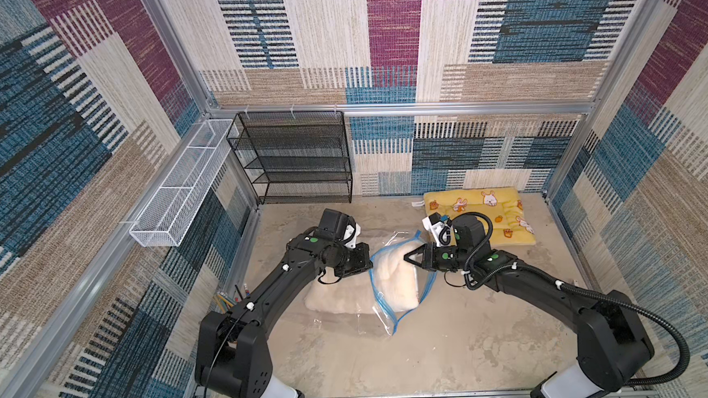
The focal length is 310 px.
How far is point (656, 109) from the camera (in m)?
0.754
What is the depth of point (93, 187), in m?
0.588
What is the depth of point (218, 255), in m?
1.009
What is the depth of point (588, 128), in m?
1.008
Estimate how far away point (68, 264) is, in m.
0.542
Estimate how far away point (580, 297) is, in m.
0.501
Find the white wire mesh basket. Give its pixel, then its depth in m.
(168, 216), 0.719 m
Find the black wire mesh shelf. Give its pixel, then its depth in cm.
(289, 157), 110.8 cm
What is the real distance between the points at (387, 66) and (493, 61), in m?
0.297
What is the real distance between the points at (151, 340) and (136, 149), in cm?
44.6
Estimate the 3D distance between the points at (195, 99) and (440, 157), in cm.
79.6
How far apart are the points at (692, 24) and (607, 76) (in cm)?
22.2
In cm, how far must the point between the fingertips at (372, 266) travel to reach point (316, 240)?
26.0
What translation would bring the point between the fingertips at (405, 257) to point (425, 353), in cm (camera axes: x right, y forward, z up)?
5.6, 3.0, -27.1
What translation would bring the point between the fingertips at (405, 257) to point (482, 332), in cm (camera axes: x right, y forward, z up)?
22.7, 6.5, -22.3
